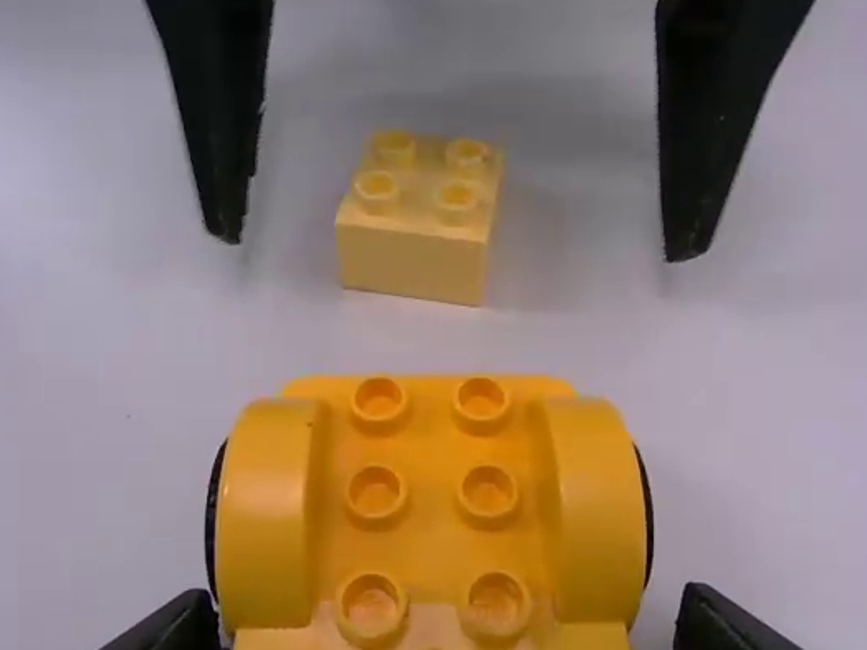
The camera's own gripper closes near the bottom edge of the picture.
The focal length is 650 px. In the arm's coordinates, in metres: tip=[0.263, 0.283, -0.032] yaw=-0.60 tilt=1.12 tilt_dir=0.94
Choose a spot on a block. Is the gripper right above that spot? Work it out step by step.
Block: pixel (417, 230)
Where the gripper would land: (448, 624)
Error right in the picture ≈ -0.006 m
Error up in the picture ≈ 0.076 m
Picture right, in the arm's axes = (cos(yaw), sin(yaw)) = (cos(-0.60), sin(-0.60)) = (0.825, -0.565)
Picture up, in the arm's axes = (-sin(yaw), cos(yaw)) = (0.565, 0.825)
Move = error right × picture right + error up × picture up = -0.006 × (0.825, -0.565) + 0.076 × (0.565, 0.825) = (0.038, 0.066) m
Target = tip + move = (0.263, 0.283) + (0.038, 0.066) = (0.301, 0.349) m
Distance to move = √(0.038² + 0.066²) = 0.076 m
Lined up (within 0.02 m)? 0.076 ≥ 0.02, so no
